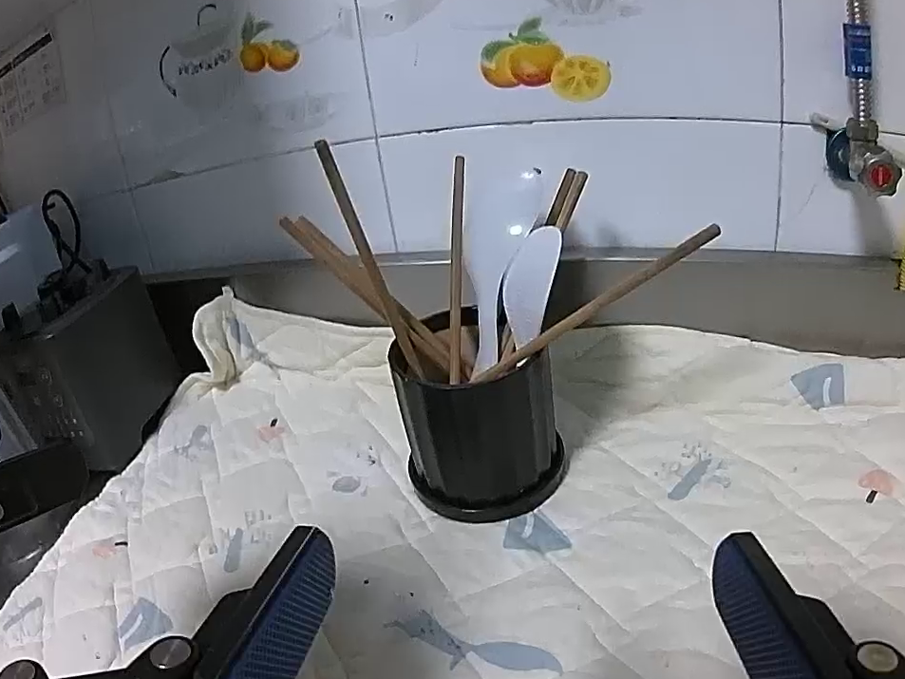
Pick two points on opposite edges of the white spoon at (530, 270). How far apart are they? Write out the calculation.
Physical size ≈ 7.4 cm
Edge pixels: (513, 339), (541, 226)
Size in the image = √((541 - 513)² + (339 - 226)²) = 116 px
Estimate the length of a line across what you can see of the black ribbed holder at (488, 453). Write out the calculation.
Physical size ≈ 9.5 cm
Edge pixels: (408, 438), (554, 411)
Size in the image = √((554 - 408)² + (438 - 411)²) = 148 px
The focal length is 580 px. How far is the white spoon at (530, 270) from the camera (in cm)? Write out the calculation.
Depth = focal length · physical size / size in the image = 580 · 7.4 / 116 = 37.0 cm
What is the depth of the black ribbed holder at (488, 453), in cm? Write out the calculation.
Depth = focal length · physical size / size in the image = 580 · 9.5 / 148 = 37.2 cm
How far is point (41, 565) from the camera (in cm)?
35.3
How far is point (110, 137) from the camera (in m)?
0.493
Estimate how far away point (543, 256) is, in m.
0.344
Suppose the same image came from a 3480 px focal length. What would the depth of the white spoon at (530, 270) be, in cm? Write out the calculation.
Depth = focal length · physical size / size in the image = 3480 · 7.4 / 116 = 222.0 cm
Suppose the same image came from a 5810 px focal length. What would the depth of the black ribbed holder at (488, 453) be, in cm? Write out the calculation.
Depth = focal length · physical size / size in the image = 5810 · 9.5 / 148 = 372.9 cm
